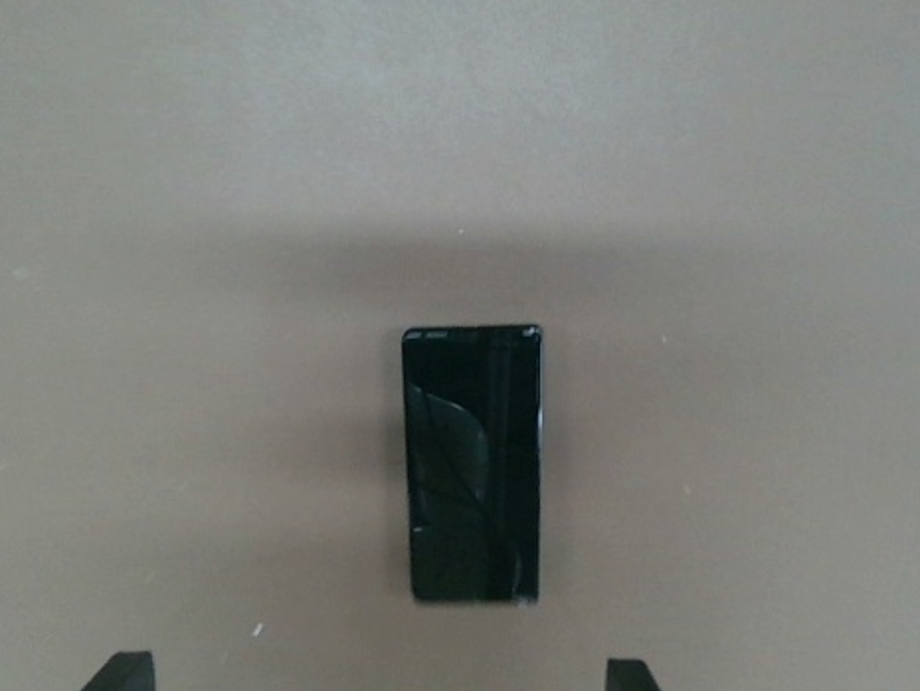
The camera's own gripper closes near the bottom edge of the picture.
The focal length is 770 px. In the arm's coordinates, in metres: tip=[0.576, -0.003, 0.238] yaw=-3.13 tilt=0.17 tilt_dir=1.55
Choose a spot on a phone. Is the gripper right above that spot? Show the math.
Phone: at (469, 379)
Spot straight below the gripper: (414, 387)
Error right in the image ≈ 0.028 m
Error up in the image ≈ 0.004 m
Image right, in the arm's axes = (cos(yaw), sin(yaw)) = (cos(-3.13), sin(-3.13)) = (-1.000, -0.012)
Image up, in the arm's axes = (-sin(yaw), cos(yaw)) = (0.012, -1.000)
Move = error right * image right + error up * image up = 0.028 * (-1.000, -0.012) + 0.004 * (0.012, -1.000) = (-0.028, -0.004) m
Target = tip + move = (0.576, -0.003) + (-0.028, -0.004) = (0.548, -0.007) m
Length of the move = sqrt((-0.028)^2 + (-0.004)^2) = 0.028 m
Lined up (within 0.02 m)? 0.028 >= 0.02, so no
